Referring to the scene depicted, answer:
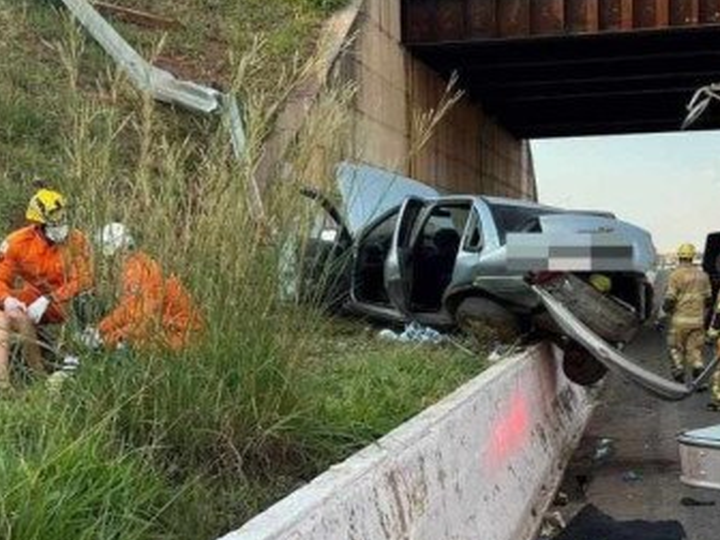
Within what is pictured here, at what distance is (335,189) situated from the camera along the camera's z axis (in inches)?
171

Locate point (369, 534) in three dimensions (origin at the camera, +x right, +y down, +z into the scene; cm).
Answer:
(3, 91, 351)

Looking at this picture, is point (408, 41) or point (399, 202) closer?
point (399, 202)

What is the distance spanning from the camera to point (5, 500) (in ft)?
8.91

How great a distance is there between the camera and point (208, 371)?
3.70 m

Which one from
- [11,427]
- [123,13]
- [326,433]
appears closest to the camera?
[11,427]

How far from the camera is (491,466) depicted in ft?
18.2

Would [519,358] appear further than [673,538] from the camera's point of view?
Yes

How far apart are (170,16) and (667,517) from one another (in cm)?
1497

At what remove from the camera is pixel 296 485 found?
12.7ft

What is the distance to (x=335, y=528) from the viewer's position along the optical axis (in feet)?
10.5

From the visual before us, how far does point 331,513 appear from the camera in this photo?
10.5ft

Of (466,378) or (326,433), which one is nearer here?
(326,433)

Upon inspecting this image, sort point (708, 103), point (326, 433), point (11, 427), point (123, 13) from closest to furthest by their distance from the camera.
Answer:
1. point (11, 427)
2. point (326, 433)
3. point (708, 103)
4. point (123, 13)

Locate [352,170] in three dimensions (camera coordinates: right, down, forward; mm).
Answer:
(-30, -460, 4847)

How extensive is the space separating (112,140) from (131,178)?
0.18 m

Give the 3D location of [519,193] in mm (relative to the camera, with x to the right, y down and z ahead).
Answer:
(5645, -2678, 36272)

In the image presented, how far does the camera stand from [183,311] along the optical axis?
374cm

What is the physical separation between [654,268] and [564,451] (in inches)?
102

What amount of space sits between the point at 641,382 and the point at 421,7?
54.0ft

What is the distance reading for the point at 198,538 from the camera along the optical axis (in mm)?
3206

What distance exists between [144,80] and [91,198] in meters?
0.57

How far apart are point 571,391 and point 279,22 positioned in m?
13.1
